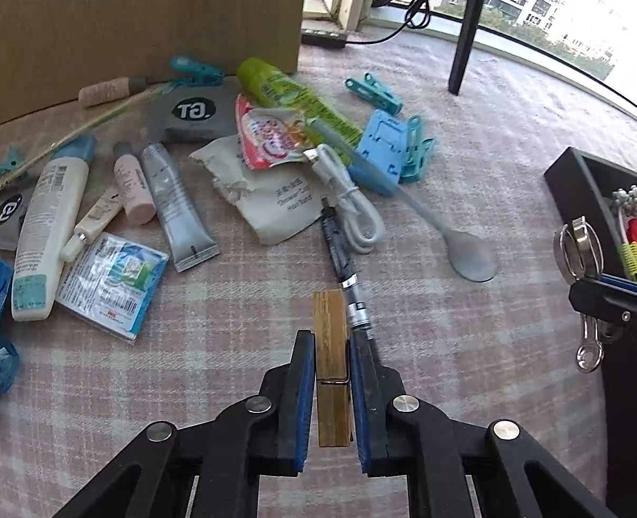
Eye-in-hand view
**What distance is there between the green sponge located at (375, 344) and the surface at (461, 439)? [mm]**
Not visible.

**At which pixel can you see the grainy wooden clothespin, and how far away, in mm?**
(330, 352), 118 mm

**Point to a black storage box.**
(572, 182)

